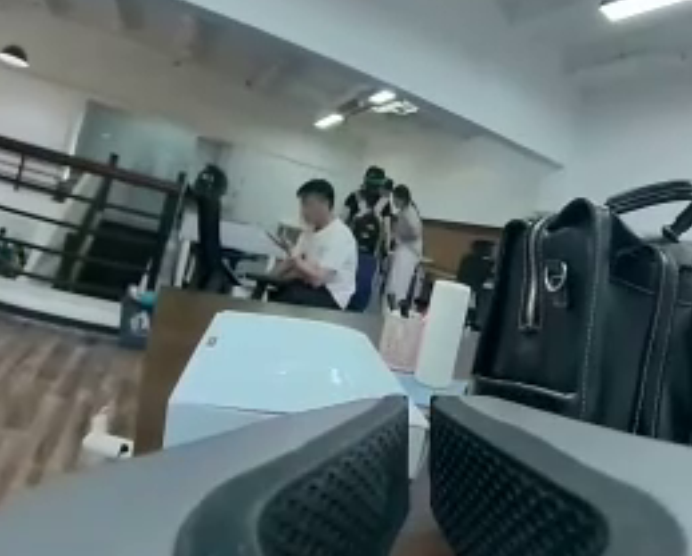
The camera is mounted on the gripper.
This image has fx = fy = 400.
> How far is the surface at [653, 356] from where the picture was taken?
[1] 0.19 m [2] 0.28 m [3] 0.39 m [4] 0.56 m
2
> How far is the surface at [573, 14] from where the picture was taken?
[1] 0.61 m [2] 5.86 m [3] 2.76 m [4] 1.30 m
3
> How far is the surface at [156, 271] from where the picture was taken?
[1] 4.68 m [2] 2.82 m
2
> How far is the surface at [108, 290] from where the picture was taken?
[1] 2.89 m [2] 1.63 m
1
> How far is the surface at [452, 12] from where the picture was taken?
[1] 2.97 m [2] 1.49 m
1
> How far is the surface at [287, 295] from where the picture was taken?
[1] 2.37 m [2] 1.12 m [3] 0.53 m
1
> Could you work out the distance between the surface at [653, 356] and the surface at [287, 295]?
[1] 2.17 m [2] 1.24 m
1
